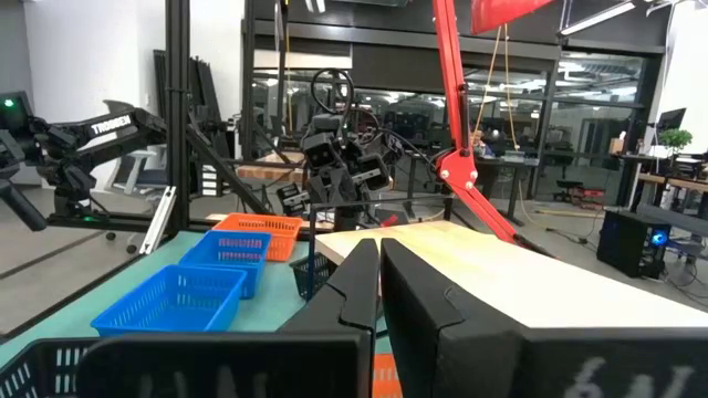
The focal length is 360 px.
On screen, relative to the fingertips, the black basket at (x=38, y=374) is lower.
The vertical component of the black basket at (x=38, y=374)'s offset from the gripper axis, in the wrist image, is 19.0 centimetres down.
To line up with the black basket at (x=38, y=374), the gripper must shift left.
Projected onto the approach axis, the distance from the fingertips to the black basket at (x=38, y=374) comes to 13.5 centimetres.
